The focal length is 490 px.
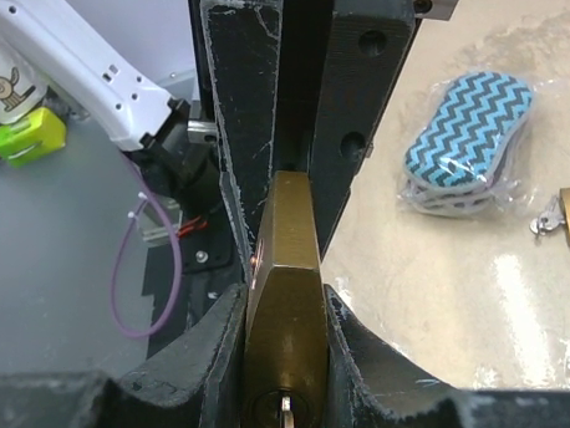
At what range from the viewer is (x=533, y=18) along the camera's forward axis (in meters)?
0.593

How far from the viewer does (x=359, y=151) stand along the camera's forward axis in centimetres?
15.6

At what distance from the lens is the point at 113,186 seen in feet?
2.298

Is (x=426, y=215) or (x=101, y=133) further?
(x=101, y=133)

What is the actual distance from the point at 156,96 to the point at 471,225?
0.332 metres

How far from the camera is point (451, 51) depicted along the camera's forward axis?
0.613 metres

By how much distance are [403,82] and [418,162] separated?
0.182m

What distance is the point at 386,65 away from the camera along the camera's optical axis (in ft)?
0.454

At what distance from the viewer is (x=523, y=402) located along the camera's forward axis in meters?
0.032

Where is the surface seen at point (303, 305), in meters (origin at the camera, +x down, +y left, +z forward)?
(0.018, -0.004, 0.097)

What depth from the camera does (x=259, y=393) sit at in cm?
10.3

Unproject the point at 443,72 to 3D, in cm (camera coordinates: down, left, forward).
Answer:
(-17.1, -19.2, 59.8)

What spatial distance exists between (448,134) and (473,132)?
23 mm

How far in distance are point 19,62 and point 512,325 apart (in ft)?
2.506

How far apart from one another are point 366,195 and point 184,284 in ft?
0.745

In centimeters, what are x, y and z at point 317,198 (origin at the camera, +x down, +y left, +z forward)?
(-0.5, -1.1, 16.0)

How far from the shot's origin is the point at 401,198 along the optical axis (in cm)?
51.8

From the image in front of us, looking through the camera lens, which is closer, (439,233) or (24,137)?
(439,233)

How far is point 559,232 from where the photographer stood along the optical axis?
441mm

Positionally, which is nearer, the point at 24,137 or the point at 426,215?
the point at 426,215

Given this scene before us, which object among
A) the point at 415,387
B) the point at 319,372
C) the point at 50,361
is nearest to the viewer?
the point at 415,387

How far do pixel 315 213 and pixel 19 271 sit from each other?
645 mm

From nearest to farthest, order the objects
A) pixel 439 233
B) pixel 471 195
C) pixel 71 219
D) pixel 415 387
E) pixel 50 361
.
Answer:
pixel 415 387
pixel 471 195
pixel 439 233
pixel 50 361
pixel 71 219
